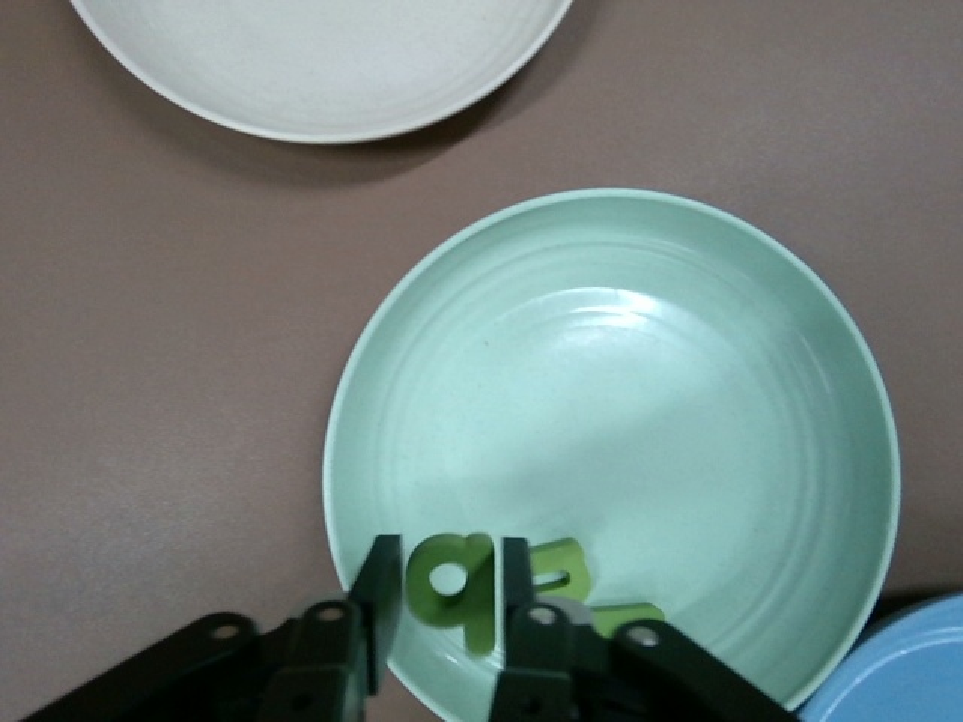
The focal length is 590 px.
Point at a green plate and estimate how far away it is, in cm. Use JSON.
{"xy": [610, 369], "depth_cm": 22.1}
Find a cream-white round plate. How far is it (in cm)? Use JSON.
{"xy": [298, 71], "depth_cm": 22.0}
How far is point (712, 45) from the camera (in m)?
0.23
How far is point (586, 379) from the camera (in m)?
0.22
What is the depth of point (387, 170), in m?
0.23
